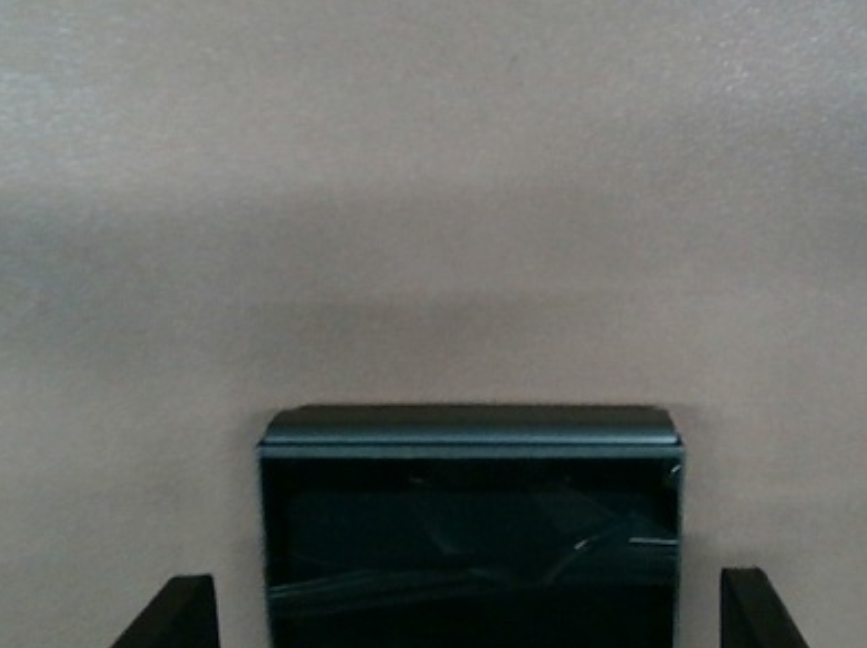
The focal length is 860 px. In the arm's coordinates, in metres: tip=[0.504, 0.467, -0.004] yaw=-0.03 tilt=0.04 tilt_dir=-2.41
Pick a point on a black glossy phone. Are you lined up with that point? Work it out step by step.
Black glossy phone: pixel (471, 594)
Going straight down, the gripper lands at: (470, 587)
Offset right in the image ≈ 0.002 m
Offset up in the image ≈ 0.006 m
Image right, in the arm's axes = (cos(yaw), sin(yaw)) = (cos(-0.03), sin(-0.03)) = (1.000, -0.030)
Image up, in the arm's axes = (-sin(yaw), cos(yaw)) = (0.030, 1.000)
Move = offset right · image right + offset up · image up = 0.002 · (1.000, -0.030) + 0.006 · (0.030, 1.000) = (0.002, 0.006) m
New position = tip + move = (0.504, 0.467) + (0.002, 0.006) = (0.506, 0.473) m
Length of the move = √(0.002² + 0.006²) = 0.006 m
Lined up (within 0.02 m)? 0.006 < 0.02, so yes
